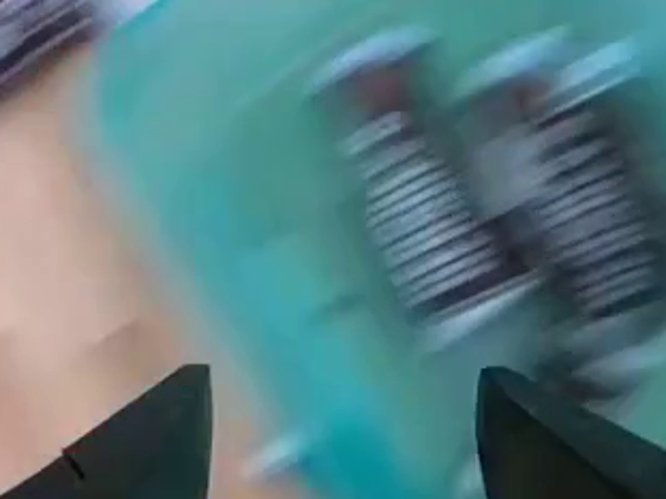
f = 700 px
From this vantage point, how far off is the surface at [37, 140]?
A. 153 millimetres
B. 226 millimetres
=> B
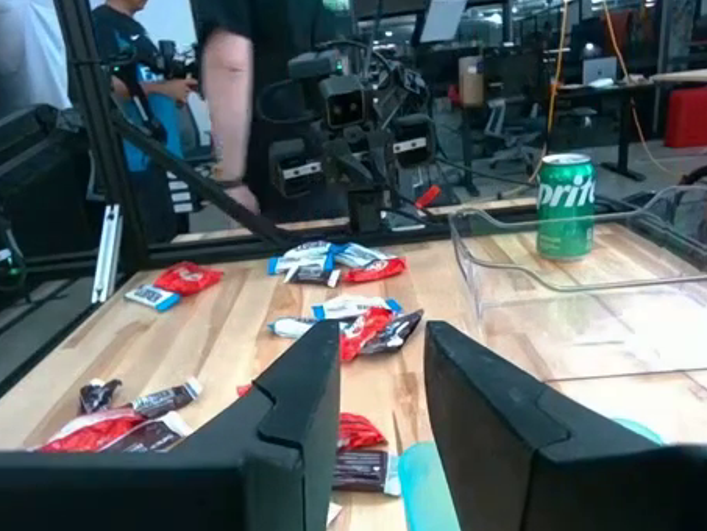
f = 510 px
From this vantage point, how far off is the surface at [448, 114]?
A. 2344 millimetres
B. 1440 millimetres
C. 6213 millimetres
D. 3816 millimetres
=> D
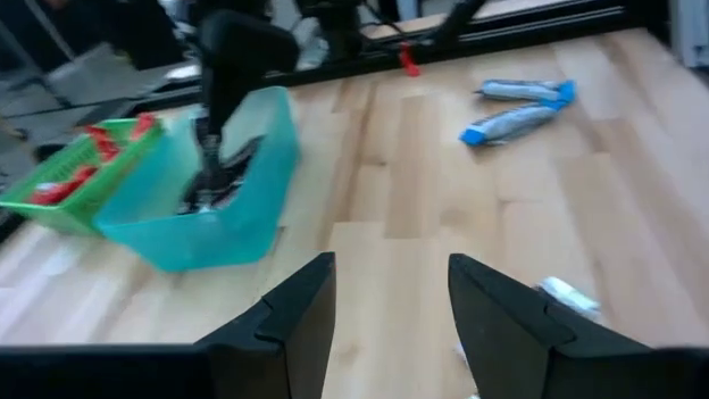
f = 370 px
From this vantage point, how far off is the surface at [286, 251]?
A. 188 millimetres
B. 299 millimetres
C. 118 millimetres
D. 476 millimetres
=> B
